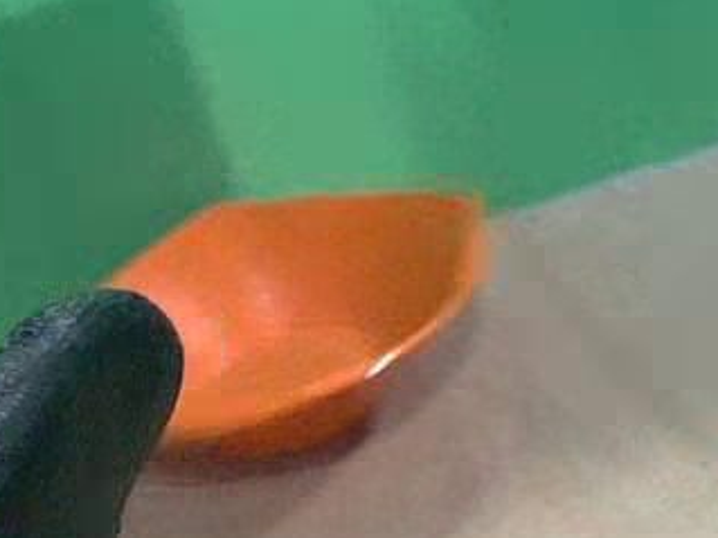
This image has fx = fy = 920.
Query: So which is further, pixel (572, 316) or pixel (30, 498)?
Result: Pixel (572, 316)
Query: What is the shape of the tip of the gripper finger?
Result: Rounded
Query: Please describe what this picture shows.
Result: A glossy orange bowl-like object rests on a pale surface in front of a green background, with a dark, rounded gripper finger at the lower left.
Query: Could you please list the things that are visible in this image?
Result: Orange bowl-like object, dark gripper finger, pale surface, green background
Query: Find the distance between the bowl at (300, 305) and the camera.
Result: 45.6 centimeters
